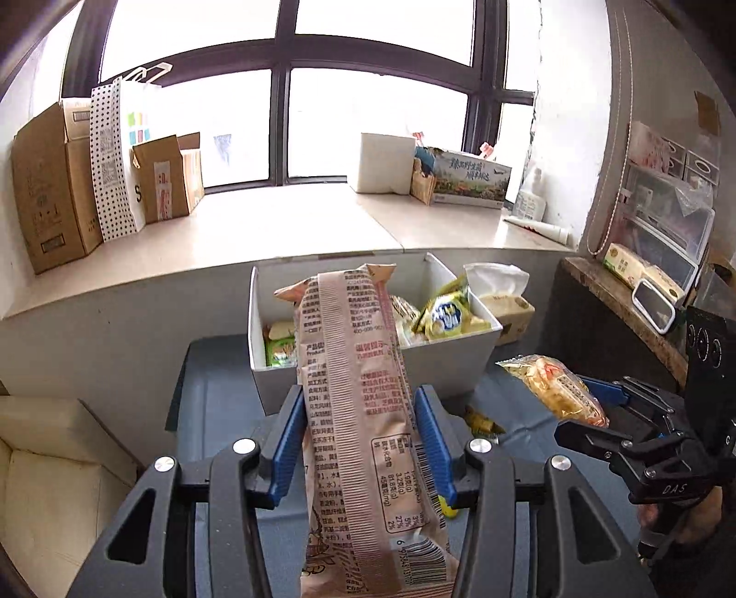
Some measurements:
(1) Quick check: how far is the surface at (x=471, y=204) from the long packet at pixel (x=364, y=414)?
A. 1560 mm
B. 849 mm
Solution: B
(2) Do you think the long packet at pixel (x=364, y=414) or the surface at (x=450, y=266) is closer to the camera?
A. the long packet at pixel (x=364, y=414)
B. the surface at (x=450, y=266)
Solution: A
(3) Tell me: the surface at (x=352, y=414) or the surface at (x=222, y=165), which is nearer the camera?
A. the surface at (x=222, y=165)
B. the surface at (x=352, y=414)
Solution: B
